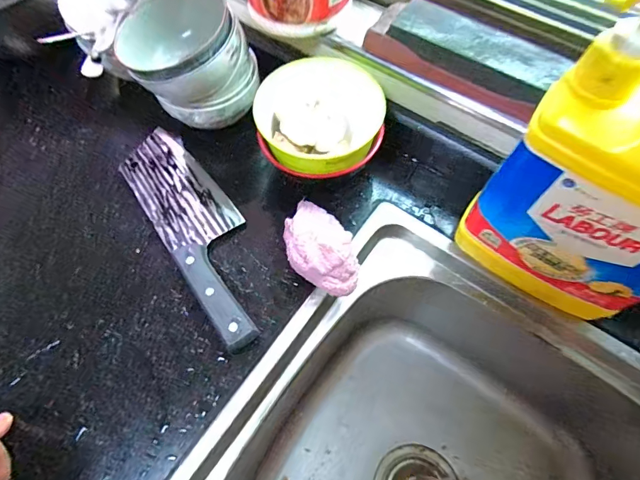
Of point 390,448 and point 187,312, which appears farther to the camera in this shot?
point 390,448

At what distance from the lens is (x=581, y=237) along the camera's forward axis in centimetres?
26.6

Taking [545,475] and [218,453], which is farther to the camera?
[545,475]

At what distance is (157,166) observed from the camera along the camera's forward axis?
17.01 inches

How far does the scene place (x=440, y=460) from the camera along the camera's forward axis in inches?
19.00

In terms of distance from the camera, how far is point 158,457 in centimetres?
31.9

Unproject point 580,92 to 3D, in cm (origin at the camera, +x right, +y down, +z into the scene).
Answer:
(15.3, -8.7, 22.0)

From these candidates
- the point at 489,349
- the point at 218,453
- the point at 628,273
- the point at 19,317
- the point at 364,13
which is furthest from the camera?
the point at 489,349

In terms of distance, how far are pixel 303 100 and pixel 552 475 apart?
509 mm

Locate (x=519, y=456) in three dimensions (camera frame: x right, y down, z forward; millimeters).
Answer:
(244, 266, 459)

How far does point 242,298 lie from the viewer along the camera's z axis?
1.200 ft

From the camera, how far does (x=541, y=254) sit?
303 mm

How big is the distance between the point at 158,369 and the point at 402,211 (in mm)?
286

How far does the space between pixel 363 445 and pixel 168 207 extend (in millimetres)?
385

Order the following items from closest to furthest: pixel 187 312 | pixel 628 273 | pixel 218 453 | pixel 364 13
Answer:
pixel 628 273, pixel 218 453, pixel 187 312, pixel 364 13

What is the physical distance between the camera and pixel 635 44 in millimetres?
193

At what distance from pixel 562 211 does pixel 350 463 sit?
0.404 meters

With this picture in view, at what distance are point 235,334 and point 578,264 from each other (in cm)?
28.4

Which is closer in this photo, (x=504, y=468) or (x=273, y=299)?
(x=273, y=299)

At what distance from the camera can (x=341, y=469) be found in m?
0.485

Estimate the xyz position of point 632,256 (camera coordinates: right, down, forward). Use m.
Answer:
(0.212, 0.011, 0.253)

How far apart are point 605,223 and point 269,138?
281 mm

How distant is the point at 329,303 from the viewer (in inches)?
14.50
